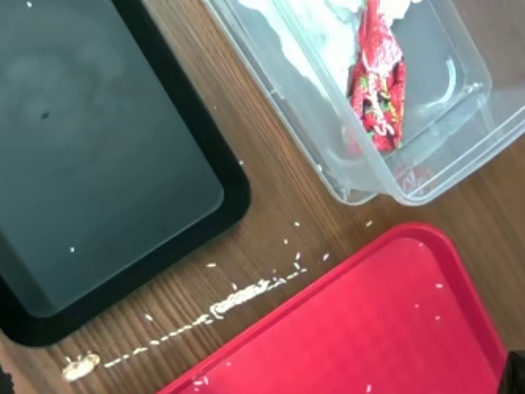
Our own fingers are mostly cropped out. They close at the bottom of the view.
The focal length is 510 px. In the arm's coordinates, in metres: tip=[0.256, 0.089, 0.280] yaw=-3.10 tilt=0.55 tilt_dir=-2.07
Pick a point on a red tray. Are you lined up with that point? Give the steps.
Red tray: at (357, 377)
Where the gripper would land: (132, 243)
Gap right in the image ≈ 0.185 m
Gap up in the image ≈ -0.116 m
Image right, in the arm's axes = (cos(yaw), sin(yaw)) = (cos(-3.10), sin(-3.10)) = (-0.999, -0.042)
Image up, in the arm's axes = (-sin(yaw), cos(yaw)) = (0.042, -0.999)
Move = gap right · image right + gap up · image up = 0.185 · (-0.999, -0.042) + (-0.116) · (0.042, -0.999) = (-0.190, 0.108) m
New position = tip + move = (0.256, 0.089) + (-0.190, 0.108) = (0.066, 0.197) m
Distance to move = √((-0.190)² + 0.108²) = 0.219 m
Lined up (within 0.02 m)? 0.219 ≥ 0.02, so no
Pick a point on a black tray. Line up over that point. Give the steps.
Black tray: at (21, 103)
Where the gripper would land: (132, 243)
Gap right in the image ≈ -0.076 m
Gap up in the image ≈ 0.098 m
Image right, in the arm's axes = (cos(yaw), sin(yaw)) = (cos(-3.10), sin(-3.10)) = (-0.999, -0.042)
Image up, in the arm's axes = (-sin(yaw), cos(yaw)) = (0.042, -0.999)
Move = gap right · image right + gap up · image up = -0.076 · (-0.999, -0.042) + 0.098 · (0.042, -0.999) = (0.080, -0.095) m
New position = tip + move = (0.256, 0.089) + (0.080, -0.095) = (0.336, -0.006) m
Distance to move = √(0.080² + (-0.095)²) = 0.124 m
Already lined up (within 0.02 m)? 0.124 ≥ 0.02, so no
